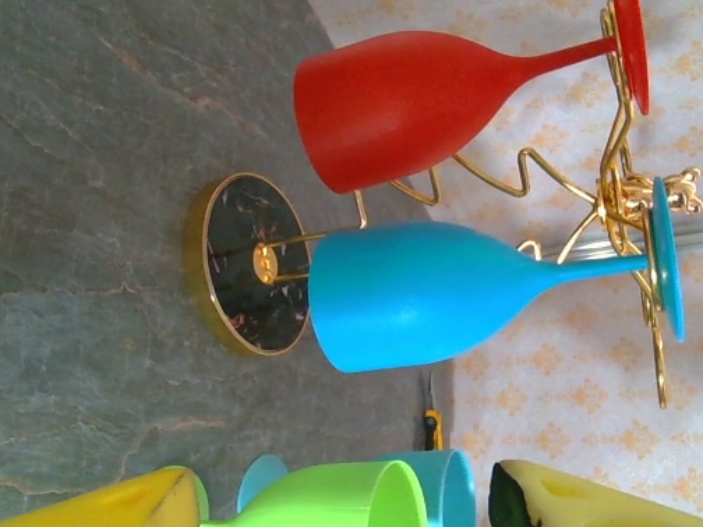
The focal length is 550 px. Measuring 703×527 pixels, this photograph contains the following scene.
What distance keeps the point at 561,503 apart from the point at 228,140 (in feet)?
1.486

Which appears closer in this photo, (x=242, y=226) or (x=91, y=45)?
(x=91, y=45)

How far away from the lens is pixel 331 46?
714mm

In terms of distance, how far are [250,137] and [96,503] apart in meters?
0.468

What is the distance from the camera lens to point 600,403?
0.874m

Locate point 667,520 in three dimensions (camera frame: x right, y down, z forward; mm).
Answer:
(40, 33, 68)

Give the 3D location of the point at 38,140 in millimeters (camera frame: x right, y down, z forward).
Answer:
(-181, -71, 315)

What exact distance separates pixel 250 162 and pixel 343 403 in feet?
0.901

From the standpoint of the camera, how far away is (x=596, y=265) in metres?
0.260

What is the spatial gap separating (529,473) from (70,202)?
0.320m

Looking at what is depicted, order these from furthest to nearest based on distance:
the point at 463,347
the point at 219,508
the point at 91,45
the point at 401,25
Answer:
the point at 401,25 > the point at 219,508 > the point at 91,45 > the point at 463,347

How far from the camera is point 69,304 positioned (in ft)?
1.035

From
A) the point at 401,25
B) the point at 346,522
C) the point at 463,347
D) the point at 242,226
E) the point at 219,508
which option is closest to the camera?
the point at 346,522

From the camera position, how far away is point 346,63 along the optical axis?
0.969 ft

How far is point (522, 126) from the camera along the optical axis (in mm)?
810

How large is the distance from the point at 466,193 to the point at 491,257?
0.697 m

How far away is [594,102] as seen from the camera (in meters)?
0.761

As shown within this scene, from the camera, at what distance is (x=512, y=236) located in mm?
1026

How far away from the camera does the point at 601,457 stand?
829mm

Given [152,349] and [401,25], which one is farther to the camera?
[401,25]

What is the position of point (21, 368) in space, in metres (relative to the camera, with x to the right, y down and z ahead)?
(-0.175, 0.056, 0.283)

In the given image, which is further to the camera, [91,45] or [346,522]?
[91,45]

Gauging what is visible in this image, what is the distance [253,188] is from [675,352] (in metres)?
0.746
